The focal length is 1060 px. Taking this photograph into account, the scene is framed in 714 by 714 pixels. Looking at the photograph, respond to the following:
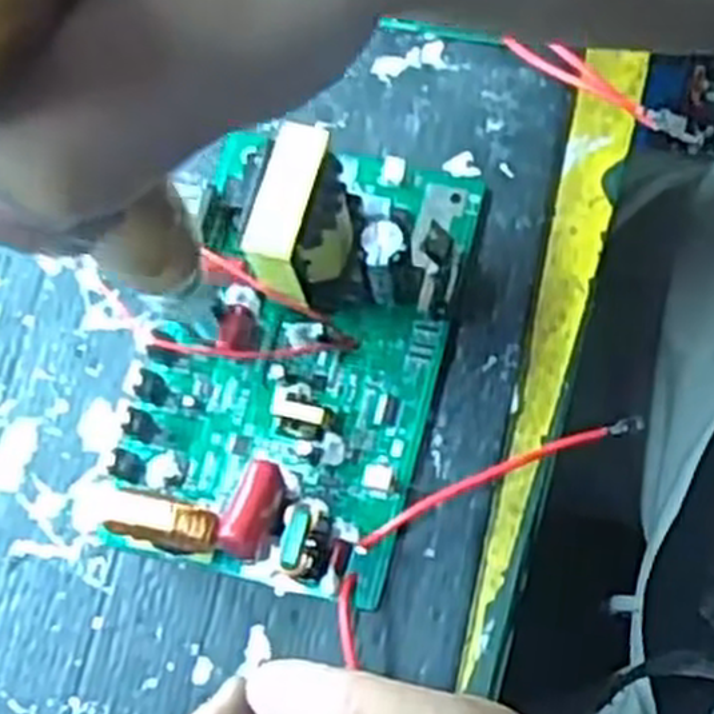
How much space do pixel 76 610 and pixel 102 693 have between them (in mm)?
28

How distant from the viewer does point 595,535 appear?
0.592 meters

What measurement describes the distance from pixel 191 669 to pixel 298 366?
0.334 feet

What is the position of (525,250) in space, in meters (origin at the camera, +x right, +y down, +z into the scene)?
(0.058, -0.037, 0.364)

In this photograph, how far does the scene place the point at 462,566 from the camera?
0.331 m

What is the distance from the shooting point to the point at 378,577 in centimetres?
33.3

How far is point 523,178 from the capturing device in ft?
1.224

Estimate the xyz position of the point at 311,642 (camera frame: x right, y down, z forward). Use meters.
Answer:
(-0.014, 0.089, 0.329)

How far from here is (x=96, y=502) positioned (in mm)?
350

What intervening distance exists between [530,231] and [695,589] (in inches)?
6.69

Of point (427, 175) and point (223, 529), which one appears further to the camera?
point (427, 175)

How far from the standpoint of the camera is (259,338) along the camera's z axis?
35.5cm

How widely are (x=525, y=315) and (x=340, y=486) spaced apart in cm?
8.4

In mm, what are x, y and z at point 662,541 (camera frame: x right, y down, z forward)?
(139, 83, 470)

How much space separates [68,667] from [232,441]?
0.087 meters

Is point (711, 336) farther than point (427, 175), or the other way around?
point (711, 336)

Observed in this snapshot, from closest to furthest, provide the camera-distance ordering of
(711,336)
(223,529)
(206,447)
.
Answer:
(223,529)
(206,447)
(711,336)

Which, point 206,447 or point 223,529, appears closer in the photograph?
point 223,529

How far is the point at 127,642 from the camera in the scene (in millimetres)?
335

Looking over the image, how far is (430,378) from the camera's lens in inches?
13.81

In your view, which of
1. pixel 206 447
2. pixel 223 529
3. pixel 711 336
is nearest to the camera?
pixel 223 529

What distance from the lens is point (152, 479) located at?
34.5 cm
